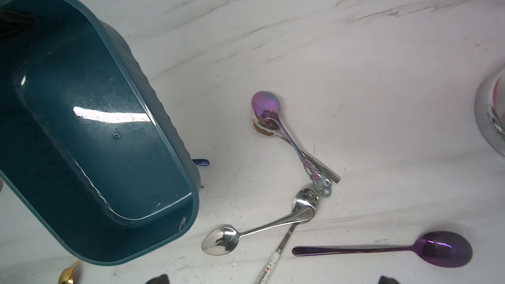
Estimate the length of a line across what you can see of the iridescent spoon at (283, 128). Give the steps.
Real size ≈ 19.3 cm
Endpoints: (256, 93), (331, 189)
Size in the image = sqrt((331 - 256)^2 + (189 - 93)^2) = 122 px
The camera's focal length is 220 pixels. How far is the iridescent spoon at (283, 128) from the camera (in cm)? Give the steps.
Depth = focal length * real size / size in the image = 220 * 19.3 / 122 = 34.8 cm
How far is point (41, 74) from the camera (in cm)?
23.8
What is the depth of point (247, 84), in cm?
40.1
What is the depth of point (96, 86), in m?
0.243
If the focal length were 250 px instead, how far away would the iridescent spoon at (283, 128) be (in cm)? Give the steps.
Depth = focal length * real size / size in the image = 250 * 19.3 / 122 = 39.5 cm
